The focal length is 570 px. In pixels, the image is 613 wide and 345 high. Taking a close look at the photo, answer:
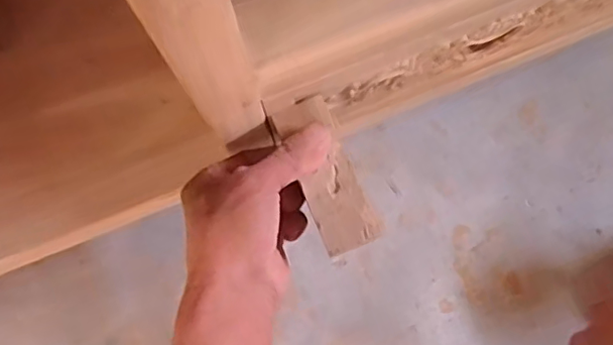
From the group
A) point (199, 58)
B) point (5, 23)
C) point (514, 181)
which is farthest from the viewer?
point (514, 181)

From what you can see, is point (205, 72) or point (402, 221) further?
point (402, 221)

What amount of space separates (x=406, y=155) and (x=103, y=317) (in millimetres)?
332

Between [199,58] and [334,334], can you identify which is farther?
[334,334]

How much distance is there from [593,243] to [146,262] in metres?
0.437

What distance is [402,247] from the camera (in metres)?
0.548

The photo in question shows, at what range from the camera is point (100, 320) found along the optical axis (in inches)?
21.45

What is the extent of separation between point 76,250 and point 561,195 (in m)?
0.488

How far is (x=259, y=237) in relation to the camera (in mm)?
348

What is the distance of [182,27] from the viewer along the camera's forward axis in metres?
0.237

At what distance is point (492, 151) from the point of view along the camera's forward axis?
56.5 centimetres

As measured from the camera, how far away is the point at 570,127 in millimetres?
571

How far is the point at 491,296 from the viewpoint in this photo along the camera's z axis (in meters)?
0.537

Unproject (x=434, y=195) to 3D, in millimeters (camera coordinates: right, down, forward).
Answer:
(126, 22, 556)

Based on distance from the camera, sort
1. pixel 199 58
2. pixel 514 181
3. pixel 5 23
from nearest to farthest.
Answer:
pixel 199 58
pixel 5 23
pixel 514 181

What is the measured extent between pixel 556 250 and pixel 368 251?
18.3cm

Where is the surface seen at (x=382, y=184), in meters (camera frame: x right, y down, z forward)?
(0.076, 0.011, 0.560)

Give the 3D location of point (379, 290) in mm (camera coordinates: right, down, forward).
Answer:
(70, 112, 539)

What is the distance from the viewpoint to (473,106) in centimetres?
57.3

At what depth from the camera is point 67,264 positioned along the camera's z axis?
0.571 metres

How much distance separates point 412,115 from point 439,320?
202mm

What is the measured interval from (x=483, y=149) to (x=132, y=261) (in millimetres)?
366

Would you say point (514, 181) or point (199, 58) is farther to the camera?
point (514, 181)
